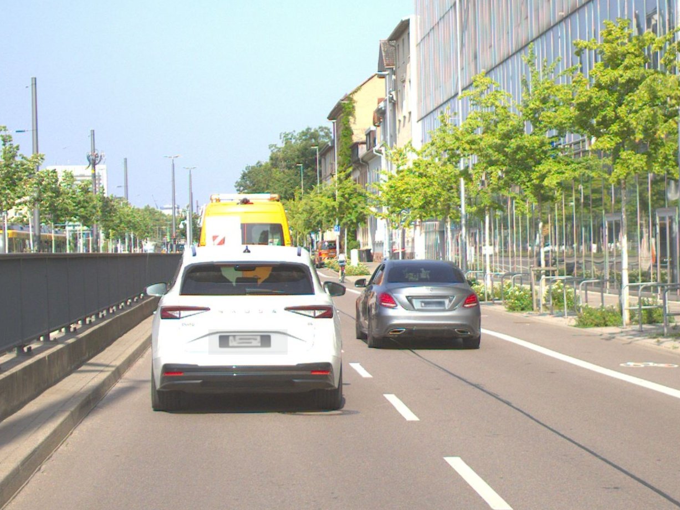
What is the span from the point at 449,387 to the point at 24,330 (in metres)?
6.85

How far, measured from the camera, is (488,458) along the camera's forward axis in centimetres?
1512

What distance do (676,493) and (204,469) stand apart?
3.66 m

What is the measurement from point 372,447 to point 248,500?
3.56 meters

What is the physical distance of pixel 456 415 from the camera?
19.1m

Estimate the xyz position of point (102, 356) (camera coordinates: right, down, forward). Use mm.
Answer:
(-3009, 1274, 24154)

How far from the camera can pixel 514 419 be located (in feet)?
61.8

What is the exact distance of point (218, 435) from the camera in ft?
56.1

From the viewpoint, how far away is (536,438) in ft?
55.0

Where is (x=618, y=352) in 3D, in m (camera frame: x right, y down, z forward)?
(4.64, 1.62, 31.48)

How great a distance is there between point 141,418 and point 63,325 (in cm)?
281

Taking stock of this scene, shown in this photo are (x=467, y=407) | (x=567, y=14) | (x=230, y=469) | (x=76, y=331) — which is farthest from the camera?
(x=567, y=14)

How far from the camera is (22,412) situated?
53.8 feet

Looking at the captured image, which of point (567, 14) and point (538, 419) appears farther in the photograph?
point (567, 14)

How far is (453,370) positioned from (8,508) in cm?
1626

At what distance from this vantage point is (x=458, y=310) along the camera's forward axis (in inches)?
1150

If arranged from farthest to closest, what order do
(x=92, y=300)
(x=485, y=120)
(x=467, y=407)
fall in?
1. (x=485, y=120)
2. (x=92, y=300)
3. (x=467, y=407)

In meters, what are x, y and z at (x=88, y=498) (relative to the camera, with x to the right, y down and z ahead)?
(-1.69, 1.63, 12.84)

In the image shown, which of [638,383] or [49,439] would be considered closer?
[49,439]

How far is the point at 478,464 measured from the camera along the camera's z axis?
582 inches

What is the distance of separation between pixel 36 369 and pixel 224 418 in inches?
74.8

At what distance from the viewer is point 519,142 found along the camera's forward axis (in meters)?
48.3

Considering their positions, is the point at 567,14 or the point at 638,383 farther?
the point at 567,14
